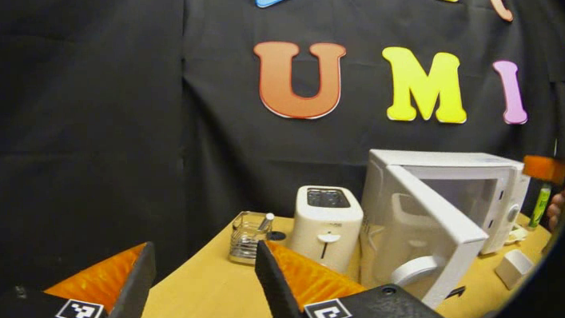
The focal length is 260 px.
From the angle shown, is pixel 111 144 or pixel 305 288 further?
pixel 111 144

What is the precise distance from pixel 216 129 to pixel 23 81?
602 mm

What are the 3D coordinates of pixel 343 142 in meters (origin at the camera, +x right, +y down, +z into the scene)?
(0.196, -0.054, 0.801)

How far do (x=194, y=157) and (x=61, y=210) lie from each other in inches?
18.63

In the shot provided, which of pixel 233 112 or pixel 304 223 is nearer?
pixel 304 223

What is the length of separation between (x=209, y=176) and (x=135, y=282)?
754 millimetres

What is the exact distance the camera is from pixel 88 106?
1.590 feet

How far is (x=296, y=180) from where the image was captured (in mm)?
822

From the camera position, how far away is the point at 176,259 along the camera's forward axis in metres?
0.830

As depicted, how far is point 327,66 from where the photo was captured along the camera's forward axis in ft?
2.541

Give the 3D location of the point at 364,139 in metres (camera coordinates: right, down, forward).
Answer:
(0.269, -0.064, 0.797)

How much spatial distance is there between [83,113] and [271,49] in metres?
0.614

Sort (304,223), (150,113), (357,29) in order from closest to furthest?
1. (304,223)
2. (150,113)
3. (357,29)

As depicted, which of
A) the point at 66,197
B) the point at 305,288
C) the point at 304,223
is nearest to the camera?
the point at 305,288

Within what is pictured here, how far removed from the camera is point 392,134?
2.593ft

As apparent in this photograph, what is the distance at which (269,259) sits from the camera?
0.128 m

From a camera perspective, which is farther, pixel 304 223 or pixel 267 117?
pixel 267 117

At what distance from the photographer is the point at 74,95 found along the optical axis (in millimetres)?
446

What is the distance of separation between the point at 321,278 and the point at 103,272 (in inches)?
3.98

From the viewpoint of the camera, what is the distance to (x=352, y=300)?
8.2cm

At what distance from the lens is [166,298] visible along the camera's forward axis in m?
0.312

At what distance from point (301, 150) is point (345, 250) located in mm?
460

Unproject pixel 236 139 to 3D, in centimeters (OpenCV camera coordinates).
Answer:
(-14.7, -7.1, 80.3)
